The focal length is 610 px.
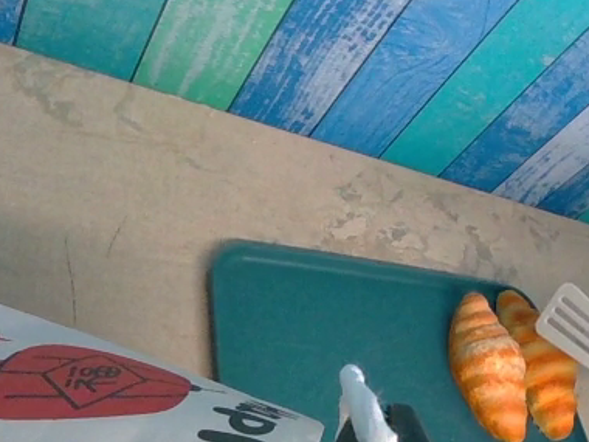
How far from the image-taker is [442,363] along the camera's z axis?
1.760 ft

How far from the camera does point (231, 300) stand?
0.469 m

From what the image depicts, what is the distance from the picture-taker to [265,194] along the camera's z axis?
1.820ft

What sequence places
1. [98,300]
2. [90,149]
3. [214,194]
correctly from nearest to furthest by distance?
[98,300], [90,149], [214,194]

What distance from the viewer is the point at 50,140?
0.477m

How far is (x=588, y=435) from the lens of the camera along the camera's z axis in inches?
23.11

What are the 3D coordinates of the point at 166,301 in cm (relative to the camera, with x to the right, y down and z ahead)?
(-9.0, 5.8, 44.7)

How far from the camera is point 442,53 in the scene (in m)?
0.593

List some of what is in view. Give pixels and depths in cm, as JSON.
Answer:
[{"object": "teal tray", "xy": [313, 337], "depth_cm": 48.5}]

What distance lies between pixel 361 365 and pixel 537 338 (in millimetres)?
189

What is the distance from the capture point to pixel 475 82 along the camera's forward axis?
631mm

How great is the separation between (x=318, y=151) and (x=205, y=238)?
0.605ft

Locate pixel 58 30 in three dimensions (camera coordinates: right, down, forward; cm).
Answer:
(-19.2, -15.7, 52.8)

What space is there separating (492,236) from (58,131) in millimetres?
474

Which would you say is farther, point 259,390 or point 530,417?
point 530,417

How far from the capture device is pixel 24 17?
1.693 feet

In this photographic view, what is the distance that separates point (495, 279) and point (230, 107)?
34.1cm
